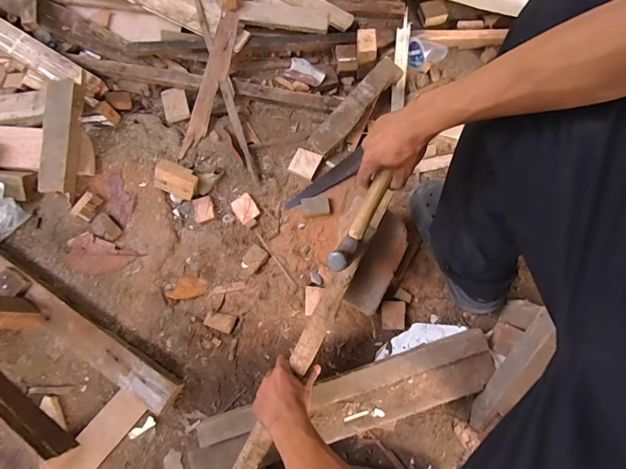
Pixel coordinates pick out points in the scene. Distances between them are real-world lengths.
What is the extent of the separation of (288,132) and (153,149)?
312 mm

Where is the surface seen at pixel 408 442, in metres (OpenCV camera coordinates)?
(0.182, 0.395, 0.703)

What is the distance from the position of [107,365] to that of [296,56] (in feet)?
2.538

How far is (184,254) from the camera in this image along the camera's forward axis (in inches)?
31.30

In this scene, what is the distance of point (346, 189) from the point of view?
0.803m

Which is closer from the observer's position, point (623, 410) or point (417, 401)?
point (623, 410)

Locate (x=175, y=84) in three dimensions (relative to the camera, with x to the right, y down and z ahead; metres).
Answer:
(-0.317, -0.345, 0.854)

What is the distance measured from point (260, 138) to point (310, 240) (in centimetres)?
26.1

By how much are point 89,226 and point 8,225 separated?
181mm

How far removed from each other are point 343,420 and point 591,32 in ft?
2.061

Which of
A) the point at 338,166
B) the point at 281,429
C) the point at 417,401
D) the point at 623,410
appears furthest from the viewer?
the point at 338,166

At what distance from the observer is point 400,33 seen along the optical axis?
83.0cm

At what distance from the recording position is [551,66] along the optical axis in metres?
0.321

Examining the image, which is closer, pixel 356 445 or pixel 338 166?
pixel 356 445

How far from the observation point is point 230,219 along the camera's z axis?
0.807 m

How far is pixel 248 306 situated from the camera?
762 mm

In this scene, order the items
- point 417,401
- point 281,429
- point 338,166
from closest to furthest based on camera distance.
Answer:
point 281,429
point 417,401
point 338,166

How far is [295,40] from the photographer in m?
0.838

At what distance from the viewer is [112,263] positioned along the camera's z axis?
2.546 ft

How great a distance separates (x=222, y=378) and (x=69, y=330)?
30.0 cm

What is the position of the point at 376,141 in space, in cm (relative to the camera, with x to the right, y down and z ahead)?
(8.3, -12.2, 48.5)

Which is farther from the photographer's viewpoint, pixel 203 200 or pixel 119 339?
pixel 203 200

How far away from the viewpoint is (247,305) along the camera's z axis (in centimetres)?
76.2
